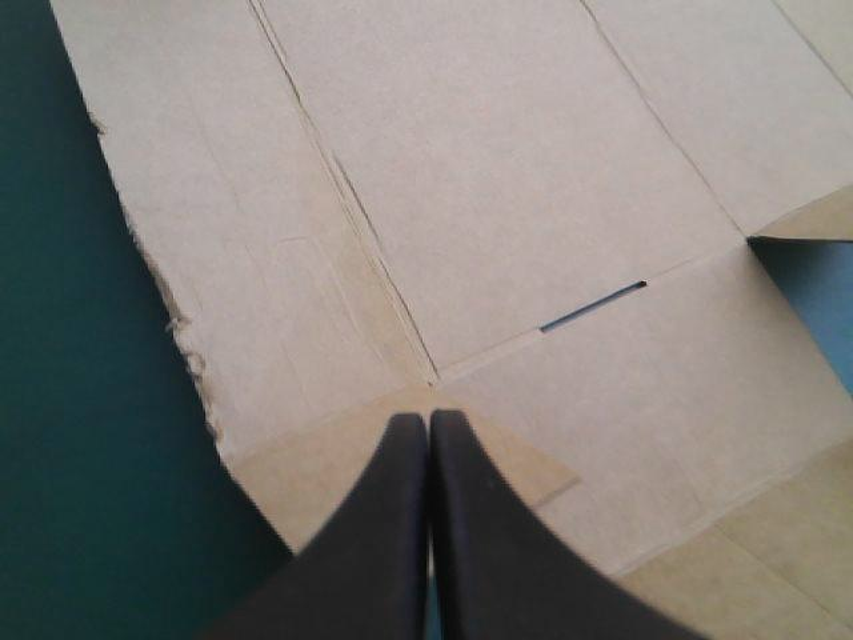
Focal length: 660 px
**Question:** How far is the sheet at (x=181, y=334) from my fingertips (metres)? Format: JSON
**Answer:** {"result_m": 0.21}

